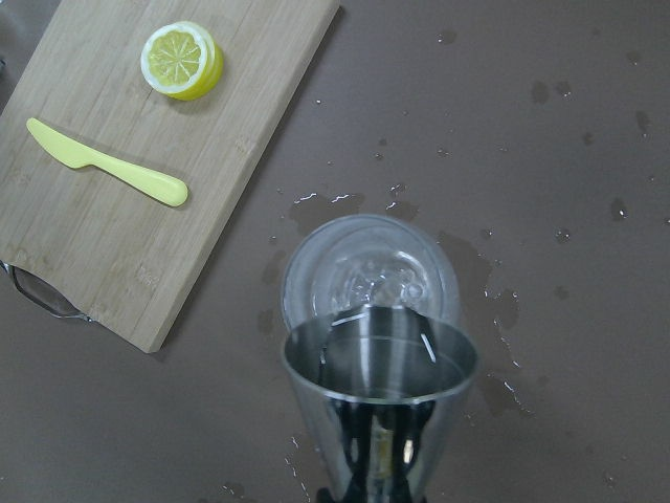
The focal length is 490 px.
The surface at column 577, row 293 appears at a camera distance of 348mm.
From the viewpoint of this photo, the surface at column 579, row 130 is 359mm away.
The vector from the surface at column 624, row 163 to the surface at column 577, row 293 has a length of 100mm.
